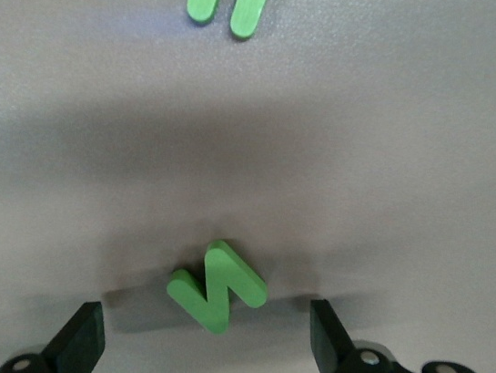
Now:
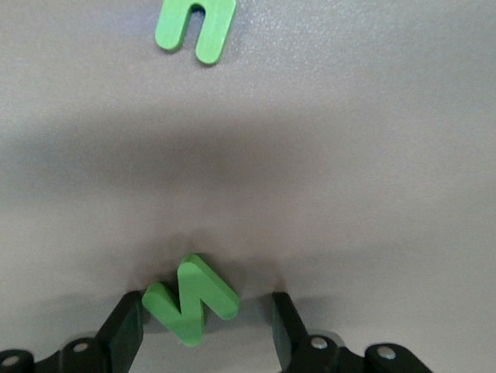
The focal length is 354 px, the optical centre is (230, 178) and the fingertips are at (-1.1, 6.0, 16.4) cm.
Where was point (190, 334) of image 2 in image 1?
[216, 322]
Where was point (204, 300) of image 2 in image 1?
[231, 287]
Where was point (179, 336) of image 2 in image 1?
[204, 323]
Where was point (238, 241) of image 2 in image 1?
[268, 227]
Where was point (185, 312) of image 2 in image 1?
[211, 300]
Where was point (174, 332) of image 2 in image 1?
[198, 320]
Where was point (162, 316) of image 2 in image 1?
[187, 304]
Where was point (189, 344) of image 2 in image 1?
[214, 332]
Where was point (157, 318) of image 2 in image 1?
[182, 306]
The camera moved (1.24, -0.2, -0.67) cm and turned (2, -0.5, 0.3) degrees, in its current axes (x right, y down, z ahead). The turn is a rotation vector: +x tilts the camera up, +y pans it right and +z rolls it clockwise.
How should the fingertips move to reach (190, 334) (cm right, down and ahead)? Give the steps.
In image 1: (216, 322)
Lens distortion: small
With the camera's turn undone = (216, 322) rotated by (-2, 0.5, -0.3) degrees = (220, 337)
Parallax in x = 220 - 190 = 30 px
Pixels from centre = 220 - 230 = -10 px
Depth = (focal length * move right - pixels from centre * move ahead) / parallax = (354 * 1.24 - (-10) * (-0.67)) / 30 = (438.96 - 6.7) / 30 = 432.26 / 30 = 14.4 cm
Right of the camera = (x - centre x) * depth / focal length = (190 - 230) * 14.4 / 354 = -1.6 cm
Down from the camera = (y - centre y) * depth / focal length = (334 - 178) * 14.4 / 354 = 6.3 cm
From the fingertips = (right, down, depth) - fingertips = (-1.6, 6.3, 14.4) - (-1.1, 6.0, 16.4) = (-0.5, 0.3, -2.0) cm
Between the fingers? yes
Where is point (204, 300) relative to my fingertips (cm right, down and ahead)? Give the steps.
In image 1: (231, 287)
Lens distortion: small
With the camera's turn undone = (231, 287) rotated by (-2, 0.5, -0.3) degrees = (235, 301)
Parallax in x = 235 - 204 = 31 px
Pixels from centre = 235 - 230 = 5 px
Depth = (focal length * move right - pixels from centre * move ahead) / parallax = (354 * 1.24 - 5 * (-0.67)) / 31 = (438.96 - (-3.35)) / 31 = 442.31 / 31 = 14.3 cm
Right of the camera = (x - centre x) * depth / focal length = (204 - 230) * 14.3 / 354 = -1.1 cm
Down from the camera = (y - centre y) * depth / focal length = (300 - 178) * 14.3 / 354 = 4.9 cm
From the fingertips = (right, down, depth) - fingertips = (-1.1, 4.9, 14.3) - (-1.1, 6.0, 16.4) = (0.0, -1.1, -2.1) cm
Between the fingers? maybe
